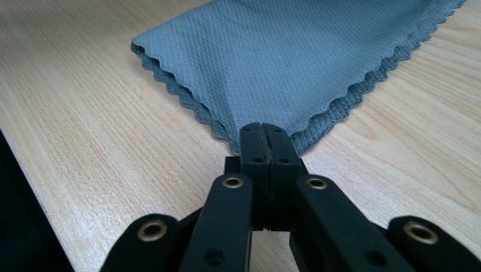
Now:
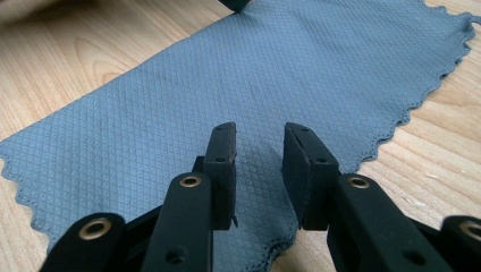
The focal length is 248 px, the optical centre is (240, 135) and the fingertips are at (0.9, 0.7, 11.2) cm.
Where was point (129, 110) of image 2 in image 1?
[224, 23]
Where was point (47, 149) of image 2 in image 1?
[173, 39]
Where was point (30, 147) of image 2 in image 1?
[160, 38]
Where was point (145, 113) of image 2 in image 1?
[235, 27]
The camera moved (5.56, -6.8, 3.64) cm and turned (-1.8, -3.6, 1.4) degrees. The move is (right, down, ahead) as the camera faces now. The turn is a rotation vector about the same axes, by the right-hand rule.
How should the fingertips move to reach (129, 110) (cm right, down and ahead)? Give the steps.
Match in image 1: (224, 23)
Lens distortion: small
Without the rotation = (224, 23) rotated by (1.8, 3.6, -1.4) degrees = (237, 14)
Parallax in x = 237 − 129 = 108 px
Pixels from centre = 237 − 240 = -3 px
Depth = (focal length × move right − pixels from centre × move ahead) ÷ parallax = (248 × 5.56 − (-3) × 3.64) ÷ 108 = (1378.88 − (-10.92)) ÷ 108 = 1389.8 ÷ 108 = 12.9 cm
Right of the camera = (x − centre x) × depth ÷ focal length = (129 − 240) × 12.9 ÷ 248 = -5.8 cm
Down from the camera = (y − centre y) × depth ÷ focal length = (110 − 135) × 12.9 ÷ 248 = -1.3 cm
Offset = (right, down, depth) − fingertips = (-5.8, -1.3, 12.9) − (0.9, 0.7, 11.2) = (-6.7, -2.0, 1.7) cm
Would closing now pinch that exact spot? no
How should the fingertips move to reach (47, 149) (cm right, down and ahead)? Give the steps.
Match in image 1: (173, 39)
Lens distortion: small
Without the rotation = (173, 39) rotated by (1.8, 3.6, -1.4) degrees = (186, 33)
Parallax in x = 186 − 47 = 139 px
Pixels from centre = 186 − 240 = -54 px
Depth = (focal length × move right − pixels from centre × move ahead) ÷ parallax = (248 × 5.56 − (-54) × 3.64) ÷ 139 = (1378.88 − (-196.56)) ÷ 139 = 1575.44 ÷ 139 = 11.3 cm
Right of the camera = (x − centre x) × depth ÷ focal length = (47 − 240) × 11.3 ÷ 248 = -8.8 cm
Down from the camera = (y − centre y) × depth ÷ focal length = (149 − 135) × 11.3 ÷ 248 = 0.6 cm
Offset = (right, down, depth) − fingertips = (-8.8, 0.6, 11.3) − (0.9, 0.7, 11.2) = (-9.7, -0.1, 0.1) cm
Would closing now pinch that exact spot? no
